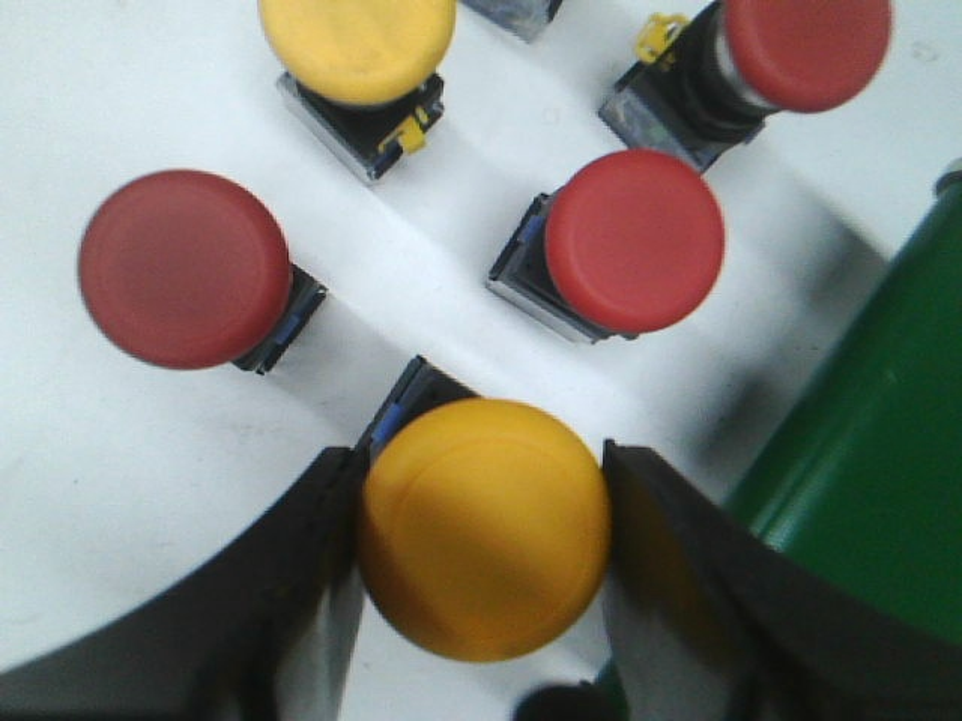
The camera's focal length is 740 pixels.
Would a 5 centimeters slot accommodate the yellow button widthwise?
yes
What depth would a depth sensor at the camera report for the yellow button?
approximately 10.8 centimeters
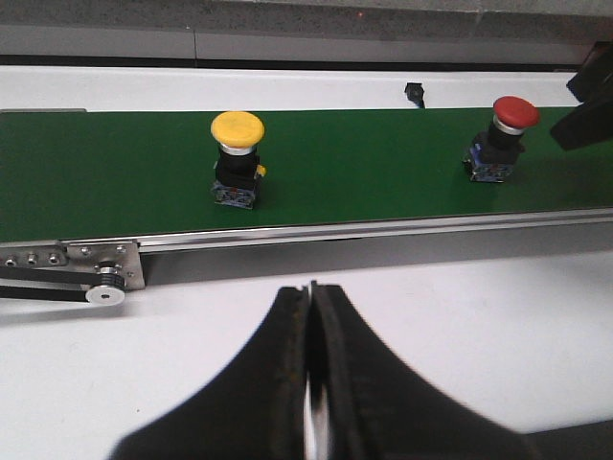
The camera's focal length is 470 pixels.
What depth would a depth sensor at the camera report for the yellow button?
approximately 33.8 centimeters
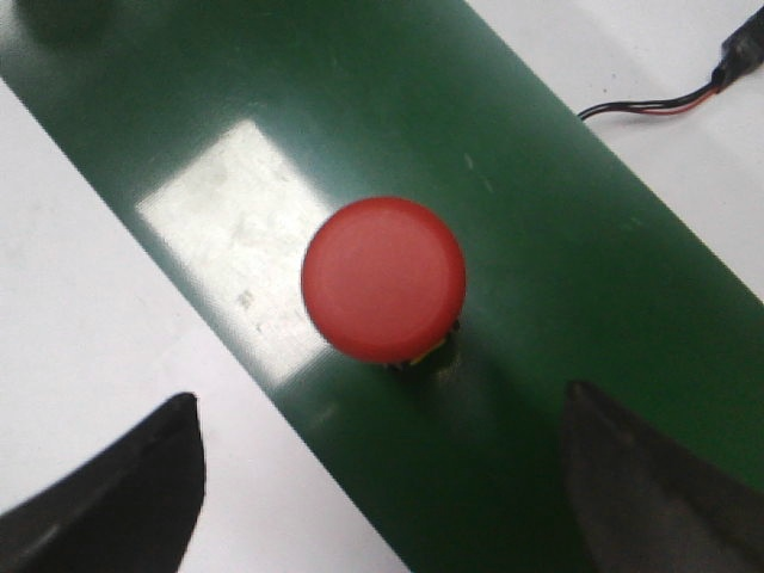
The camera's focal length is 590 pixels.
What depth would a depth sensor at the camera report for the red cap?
approximately 9.9 centimeters
